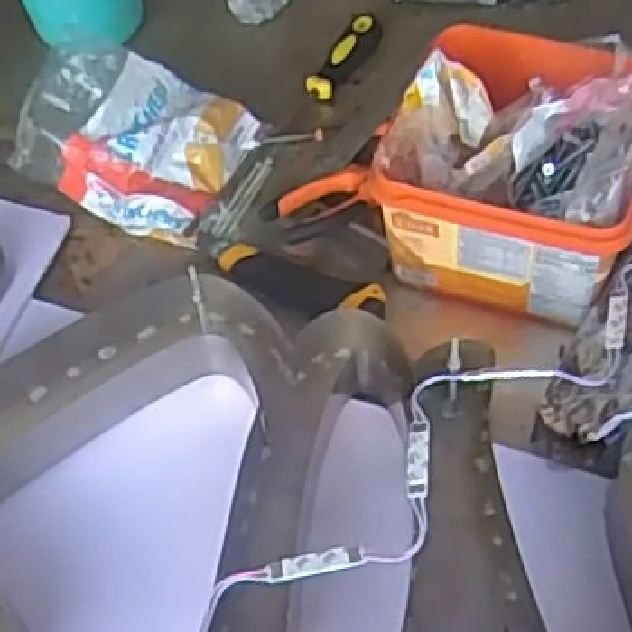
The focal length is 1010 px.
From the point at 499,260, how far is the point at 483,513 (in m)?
0.184

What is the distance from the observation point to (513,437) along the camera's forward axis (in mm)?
740

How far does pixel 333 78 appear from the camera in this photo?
0.956 meters

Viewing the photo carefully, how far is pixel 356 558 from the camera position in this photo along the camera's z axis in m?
0.594

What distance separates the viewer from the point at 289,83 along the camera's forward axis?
0.966 meters

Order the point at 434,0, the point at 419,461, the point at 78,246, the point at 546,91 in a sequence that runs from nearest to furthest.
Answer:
the point at 419,461, the point at 546,91, the point at 78,246, the point at 434,0

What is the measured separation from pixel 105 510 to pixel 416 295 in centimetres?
28.7

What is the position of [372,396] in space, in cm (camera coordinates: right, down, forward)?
(4.2, 5.9, 73.7)

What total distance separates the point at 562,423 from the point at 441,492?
95 mm

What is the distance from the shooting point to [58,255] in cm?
85.1

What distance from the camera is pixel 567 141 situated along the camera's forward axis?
778mm

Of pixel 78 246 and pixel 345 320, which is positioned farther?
pixel 78 246

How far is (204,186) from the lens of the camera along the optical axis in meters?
0.863

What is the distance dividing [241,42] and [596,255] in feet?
1.575

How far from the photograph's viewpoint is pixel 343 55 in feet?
3.120

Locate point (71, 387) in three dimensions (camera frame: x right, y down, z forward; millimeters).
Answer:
(-182, 53, 763)

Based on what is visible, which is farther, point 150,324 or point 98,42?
point 98,42

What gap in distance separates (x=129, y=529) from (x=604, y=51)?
48.0 cm

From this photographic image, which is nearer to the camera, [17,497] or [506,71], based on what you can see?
[17,497]

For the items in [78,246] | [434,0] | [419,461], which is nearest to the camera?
[419,461]

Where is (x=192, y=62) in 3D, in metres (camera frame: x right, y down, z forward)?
(-0.118, -0.243, 0.990)

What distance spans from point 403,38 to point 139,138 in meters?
0.297

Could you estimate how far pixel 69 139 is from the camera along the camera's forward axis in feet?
2.712
